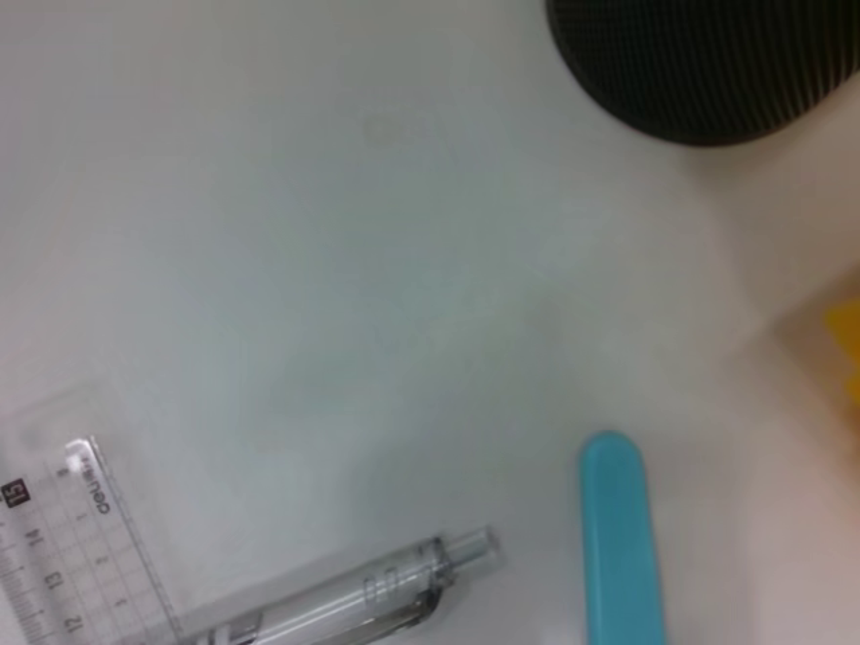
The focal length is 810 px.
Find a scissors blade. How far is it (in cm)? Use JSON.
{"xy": [621, 551], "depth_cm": 18.7}
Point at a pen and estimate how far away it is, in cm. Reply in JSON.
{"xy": [350, 598], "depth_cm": 18.5}
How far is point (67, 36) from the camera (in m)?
0.202
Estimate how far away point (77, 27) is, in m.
0.203
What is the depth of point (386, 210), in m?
0.199
